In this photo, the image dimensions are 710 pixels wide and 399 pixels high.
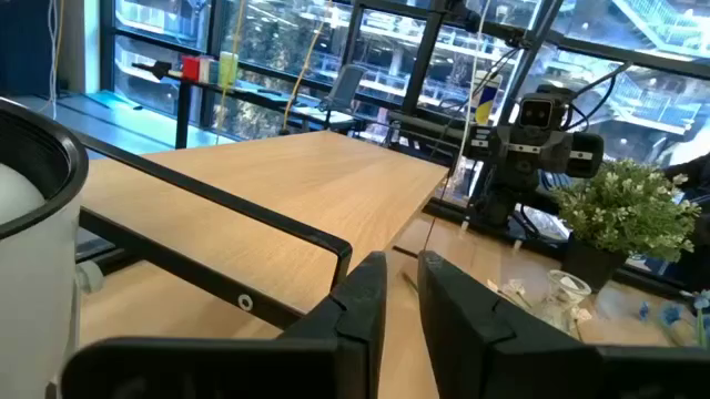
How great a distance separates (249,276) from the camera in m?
0.167

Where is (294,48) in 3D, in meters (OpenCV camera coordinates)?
(-0.627, -1.534, 3.531)

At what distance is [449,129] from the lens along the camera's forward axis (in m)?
1.089

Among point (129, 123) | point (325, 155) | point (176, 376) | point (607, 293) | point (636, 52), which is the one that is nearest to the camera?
point (176, 376)

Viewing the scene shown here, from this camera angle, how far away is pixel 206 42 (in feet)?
12.143

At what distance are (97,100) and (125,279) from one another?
467.2cm

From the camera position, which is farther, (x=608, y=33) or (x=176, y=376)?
(x=608, y=33)

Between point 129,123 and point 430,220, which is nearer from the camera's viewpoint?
point 430,220

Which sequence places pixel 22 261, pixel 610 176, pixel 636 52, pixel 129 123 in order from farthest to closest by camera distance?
pixel 129 123 → pixel 636 52 → pixel 610 176 → pixel 22 261

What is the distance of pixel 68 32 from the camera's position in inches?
143.34

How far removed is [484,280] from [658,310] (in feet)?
1.055

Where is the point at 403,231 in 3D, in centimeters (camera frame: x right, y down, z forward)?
(3.6, 2.2, 28.5)

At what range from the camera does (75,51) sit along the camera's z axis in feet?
12.290

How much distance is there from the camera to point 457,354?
0.068 meters

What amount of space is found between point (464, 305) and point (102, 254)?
16.05 inches

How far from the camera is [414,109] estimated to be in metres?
1.192

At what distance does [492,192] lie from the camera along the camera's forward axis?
2.379 feet

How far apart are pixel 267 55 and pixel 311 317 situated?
3970 mm

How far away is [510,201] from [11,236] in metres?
0.730

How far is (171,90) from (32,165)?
429.9cm

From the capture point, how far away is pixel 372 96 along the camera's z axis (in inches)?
132.65

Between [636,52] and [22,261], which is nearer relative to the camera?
[22,261]

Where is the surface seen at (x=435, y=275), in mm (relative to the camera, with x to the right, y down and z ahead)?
(18, 17, 84)
